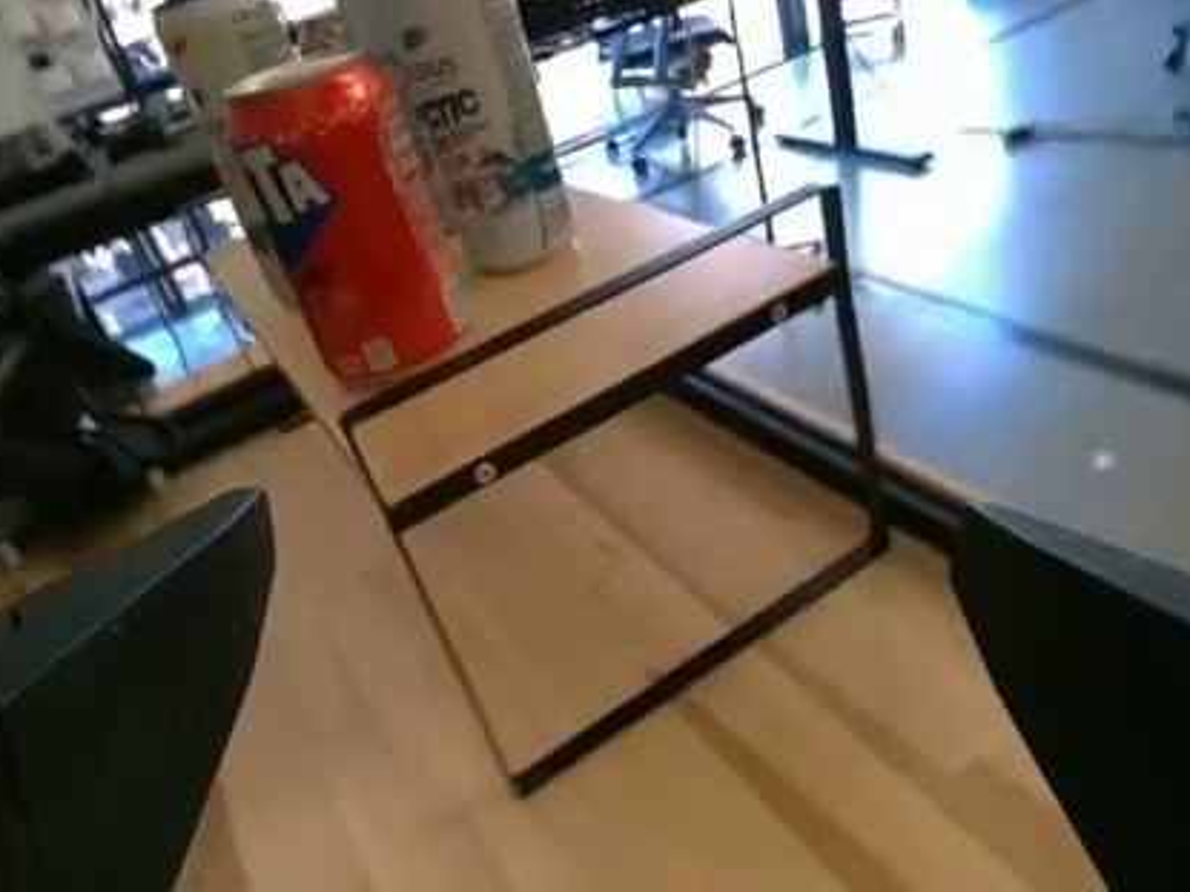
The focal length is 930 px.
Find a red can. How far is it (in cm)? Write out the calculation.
Location: (336, 193)
Opposite edges: (281, 66), (408, 368)
Apparent size = √((408 − 281)² + (368 − 66)²) = 328 px
Physical size ≈ 12.1 cm
Depth = focal length × physical size / apparent size = 930 × 12.1 / 328 = 34.3 cm
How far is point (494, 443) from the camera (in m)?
0.319
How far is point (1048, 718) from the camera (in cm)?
9.1
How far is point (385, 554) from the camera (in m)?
0.531
